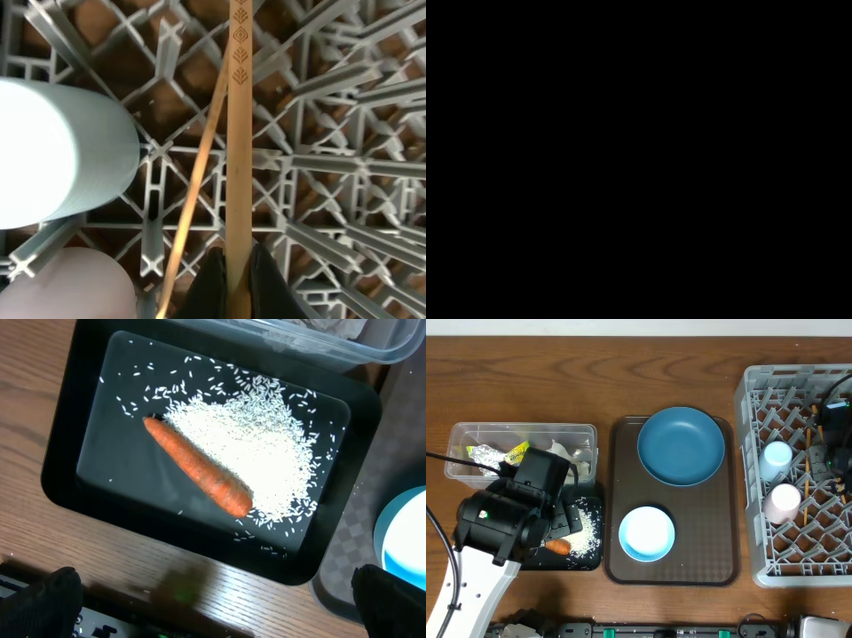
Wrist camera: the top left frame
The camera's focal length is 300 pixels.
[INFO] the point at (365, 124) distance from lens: 24.1 cm
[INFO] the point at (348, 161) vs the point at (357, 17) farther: The point at (357, 17)
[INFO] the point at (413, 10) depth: 19.0 cm
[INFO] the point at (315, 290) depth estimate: 23.5 cm
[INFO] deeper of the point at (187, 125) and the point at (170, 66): The point at (187, 125)
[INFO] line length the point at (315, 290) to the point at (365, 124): 14.0 cm
